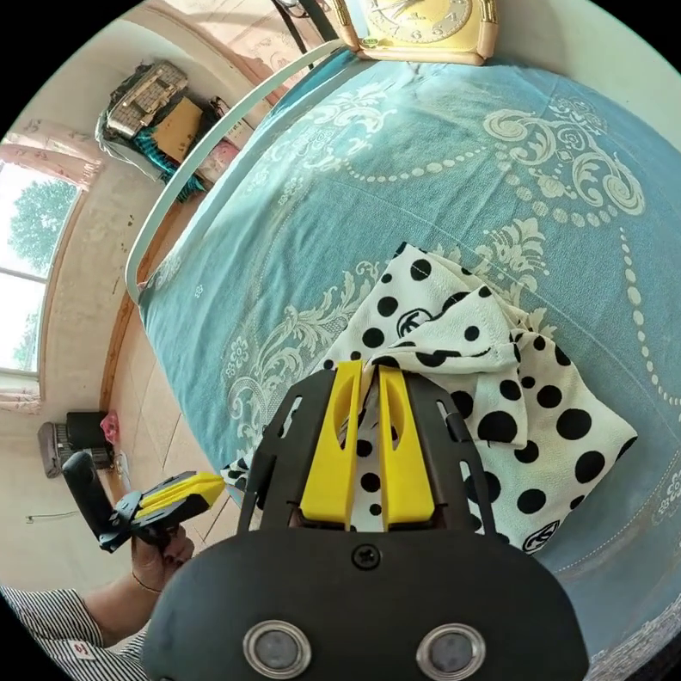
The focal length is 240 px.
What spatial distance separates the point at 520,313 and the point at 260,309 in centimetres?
29.2

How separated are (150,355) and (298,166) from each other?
2137mm

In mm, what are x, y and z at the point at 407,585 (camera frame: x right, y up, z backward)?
(13, -50, -32)

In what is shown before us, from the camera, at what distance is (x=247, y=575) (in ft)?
0.11

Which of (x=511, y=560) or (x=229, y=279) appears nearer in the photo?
(x=511, y=560)

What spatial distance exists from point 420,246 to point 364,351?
124mm

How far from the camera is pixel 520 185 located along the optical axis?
0.632 feet

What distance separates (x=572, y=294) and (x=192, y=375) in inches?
19.98

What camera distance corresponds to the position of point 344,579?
1.36 inches

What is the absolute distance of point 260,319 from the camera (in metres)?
0.31

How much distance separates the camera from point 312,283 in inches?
11.09

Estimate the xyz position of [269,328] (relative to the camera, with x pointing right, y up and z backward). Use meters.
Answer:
(-0.088, 0.017, -0.297)

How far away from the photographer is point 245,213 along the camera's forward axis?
1.240ft

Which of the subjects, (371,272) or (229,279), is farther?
(229,279)

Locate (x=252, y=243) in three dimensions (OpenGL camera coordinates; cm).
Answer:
(-13.6, 15.0, -34.9)

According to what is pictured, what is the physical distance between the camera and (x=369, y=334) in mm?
220

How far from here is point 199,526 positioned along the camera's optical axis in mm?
1177

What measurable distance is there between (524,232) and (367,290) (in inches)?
6.89

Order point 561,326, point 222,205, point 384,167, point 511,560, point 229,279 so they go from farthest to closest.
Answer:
point 222,205 → point 229,279 → point 384,167 → point 561,326 → point 511,560

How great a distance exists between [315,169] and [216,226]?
0.721ft

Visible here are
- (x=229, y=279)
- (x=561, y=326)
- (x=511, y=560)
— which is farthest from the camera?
(x=229, y=279)

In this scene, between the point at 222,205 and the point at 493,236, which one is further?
the point at 222,205

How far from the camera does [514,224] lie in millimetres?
191
